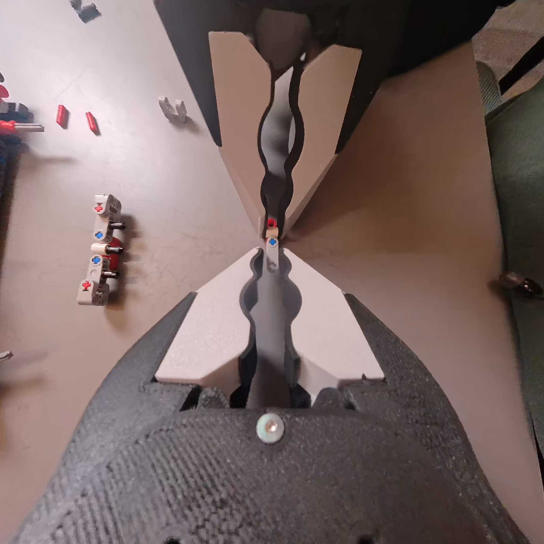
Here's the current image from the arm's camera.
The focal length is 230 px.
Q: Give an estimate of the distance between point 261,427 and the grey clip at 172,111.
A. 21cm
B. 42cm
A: A
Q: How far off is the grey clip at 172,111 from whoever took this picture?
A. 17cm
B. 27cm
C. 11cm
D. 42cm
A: A
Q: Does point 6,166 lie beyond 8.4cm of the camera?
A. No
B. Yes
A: B
